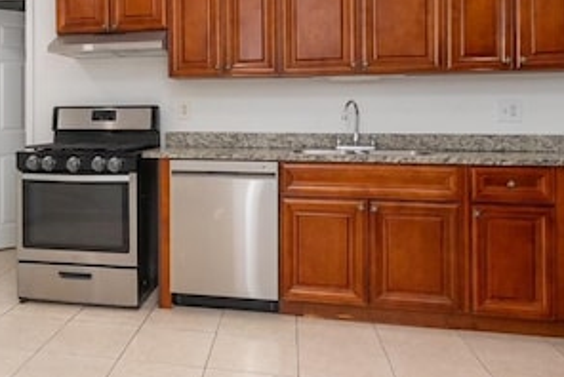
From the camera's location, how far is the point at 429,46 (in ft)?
11.2

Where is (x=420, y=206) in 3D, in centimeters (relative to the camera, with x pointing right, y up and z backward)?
(69, -7, -329)

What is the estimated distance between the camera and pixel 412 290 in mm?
3362

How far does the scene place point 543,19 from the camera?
3385mm

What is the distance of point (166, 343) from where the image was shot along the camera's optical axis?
293 centimetres

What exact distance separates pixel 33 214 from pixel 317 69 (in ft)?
6.32

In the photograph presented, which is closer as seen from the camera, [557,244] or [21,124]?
[557,244]

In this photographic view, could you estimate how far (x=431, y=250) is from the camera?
3330 millimetres

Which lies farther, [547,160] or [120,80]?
[120,80]

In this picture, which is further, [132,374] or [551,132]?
[551,132]

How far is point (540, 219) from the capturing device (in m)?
3.28

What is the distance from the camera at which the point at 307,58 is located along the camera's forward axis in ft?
11.3

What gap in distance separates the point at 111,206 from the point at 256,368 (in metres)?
1.22

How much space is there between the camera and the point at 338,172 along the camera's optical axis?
10.8 feet

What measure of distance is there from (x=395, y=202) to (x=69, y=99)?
225 centimetres

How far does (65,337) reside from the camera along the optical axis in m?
2.89

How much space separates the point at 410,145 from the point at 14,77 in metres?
3.15

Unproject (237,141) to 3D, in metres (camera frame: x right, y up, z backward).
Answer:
(-0.31, 0.32, -3.82)

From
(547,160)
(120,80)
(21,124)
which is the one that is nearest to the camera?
(547,160)

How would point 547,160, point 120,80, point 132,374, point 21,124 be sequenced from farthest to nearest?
point 21,124 → point 120,80 → point 547,160 → point 132,374

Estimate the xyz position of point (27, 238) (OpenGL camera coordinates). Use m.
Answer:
(-1.55, -0.32, -3.31)

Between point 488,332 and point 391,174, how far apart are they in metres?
0.95

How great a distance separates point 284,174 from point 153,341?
1.14m
